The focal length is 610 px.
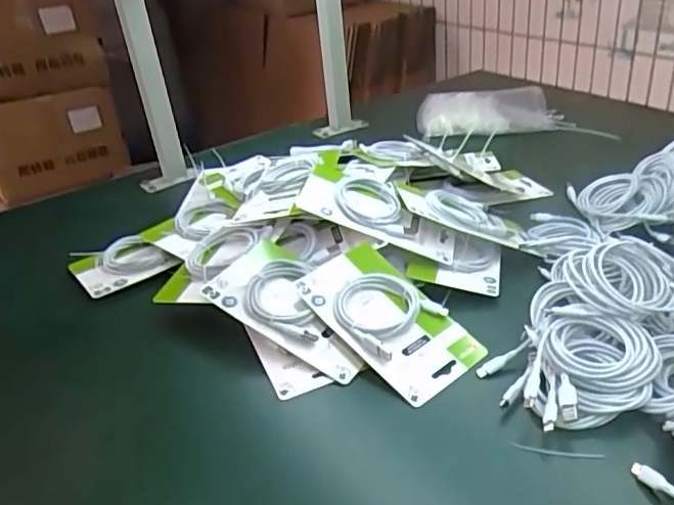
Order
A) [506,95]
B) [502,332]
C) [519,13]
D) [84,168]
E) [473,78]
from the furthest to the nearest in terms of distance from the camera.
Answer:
[84,168]
[519,13]
[473,78]
[506,95]
[502,332]

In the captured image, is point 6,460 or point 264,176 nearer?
point 6,460

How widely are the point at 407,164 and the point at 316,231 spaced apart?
0.188 m

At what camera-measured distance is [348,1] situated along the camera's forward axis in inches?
84.48

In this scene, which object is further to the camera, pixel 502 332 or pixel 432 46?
pixel 432 46

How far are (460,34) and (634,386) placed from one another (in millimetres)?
1603

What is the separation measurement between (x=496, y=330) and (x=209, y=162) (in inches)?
21.83

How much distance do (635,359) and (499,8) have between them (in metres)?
1.425

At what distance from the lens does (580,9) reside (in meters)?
1.470

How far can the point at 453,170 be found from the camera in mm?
783

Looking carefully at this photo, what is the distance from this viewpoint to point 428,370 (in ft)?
1.790

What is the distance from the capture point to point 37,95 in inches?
75.77

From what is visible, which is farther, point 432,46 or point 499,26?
point 432,46

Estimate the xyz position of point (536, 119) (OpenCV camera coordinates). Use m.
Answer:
(0.343, -0.229, 1.014)

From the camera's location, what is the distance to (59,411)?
0.661 m

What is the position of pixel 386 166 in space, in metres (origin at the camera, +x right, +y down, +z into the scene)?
(0.068, -0.117, 0.822)

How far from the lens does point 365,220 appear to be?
0.653 metres

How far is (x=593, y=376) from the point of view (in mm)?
477

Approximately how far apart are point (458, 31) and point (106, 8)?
4.115 feet

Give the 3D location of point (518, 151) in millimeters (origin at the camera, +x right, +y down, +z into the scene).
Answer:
(301, -167, 982)

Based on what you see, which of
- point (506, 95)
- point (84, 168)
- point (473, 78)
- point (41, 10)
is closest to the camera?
point (506, 95)

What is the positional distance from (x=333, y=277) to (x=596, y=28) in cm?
122.4

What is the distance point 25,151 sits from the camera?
1945mm
